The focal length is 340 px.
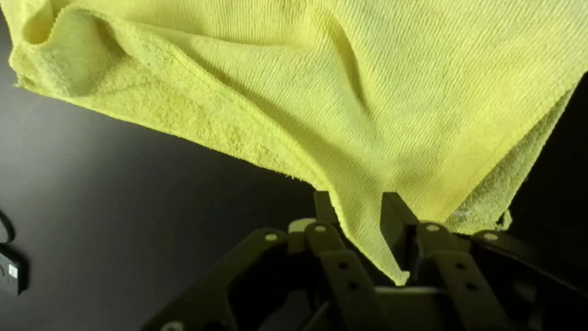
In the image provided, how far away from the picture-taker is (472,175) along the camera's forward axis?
7.34 inches

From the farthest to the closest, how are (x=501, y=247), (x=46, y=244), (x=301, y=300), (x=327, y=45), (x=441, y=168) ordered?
(x=46, y=244) → (x=301, y=300) → (x=441, y=168) → (x=327, y=45) → (x=501, y=247)

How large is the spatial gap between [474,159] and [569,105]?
0.049m

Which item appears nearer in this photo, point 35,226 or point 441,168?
point 441,168

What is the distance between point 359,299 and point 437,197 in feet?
0.452

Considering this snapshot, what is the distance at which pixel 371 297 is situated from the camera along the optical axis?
84 mm

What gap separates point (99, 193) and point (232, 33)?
8.34 inches

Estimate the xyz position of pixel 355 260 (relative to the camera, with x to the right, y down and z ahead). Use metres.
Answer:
(0.018, 0.028, 0.100)

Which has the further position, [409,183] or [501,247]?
[409,183]

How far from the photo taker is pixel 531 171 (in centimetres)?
18.5

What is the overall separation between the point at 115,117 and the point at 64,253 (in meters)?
0.216

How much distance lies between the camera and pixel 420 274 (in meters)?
0.120

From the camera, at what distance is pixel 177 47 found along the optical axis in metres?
0.193

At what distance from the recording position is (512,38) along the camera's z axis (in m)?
0.156

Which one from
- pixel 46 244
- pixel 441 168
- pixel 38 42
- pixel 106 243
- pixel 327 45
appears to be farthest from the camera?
pixel 46 244

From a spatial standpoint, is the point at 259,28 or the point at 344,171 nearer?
the point at 259,28

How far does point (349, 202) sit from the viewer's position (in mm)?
213

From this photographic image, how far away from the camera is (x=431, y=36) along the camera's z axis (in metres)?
0.165

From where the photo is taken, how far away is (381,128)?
195 millimetres

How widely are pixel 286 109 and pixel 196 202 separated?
0.124 meters

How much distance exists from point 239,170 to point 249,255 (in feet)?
0.473

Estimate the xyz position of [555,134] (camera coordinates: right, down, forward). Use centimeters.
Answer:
(13.3, -1.7, 17.3)

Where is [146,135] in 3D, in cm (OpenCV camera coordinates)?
(-11.7, -2.5, 26.3)
